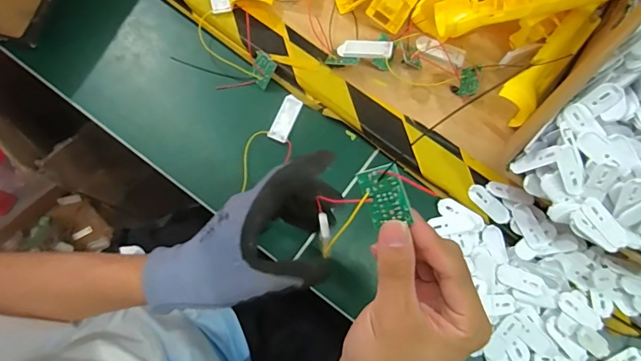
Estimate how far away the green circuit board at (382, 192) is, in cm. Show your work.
Endpoints: (386, 164), (408, 225)
Real size ≈ 3.6 cm
Apparent size = √((408 − 386)² + (225 − 164)²) = 65 px
Focal length ≈ 420 px
Distance = focal length × real size / apparent size = 420 × 3.6 / 65 = 23.3 cm
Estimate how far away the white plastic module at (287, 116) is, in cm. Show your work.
Endpoints: (296, 98), (275, 140)
Real size ≈ 5.2 cm
Apparent size = √((296 − 275)² + (140 − 98)²) = 47 px
Distance = focal length × real size / apparent size = 420 × 5.2 / 47 = 46.5 cm
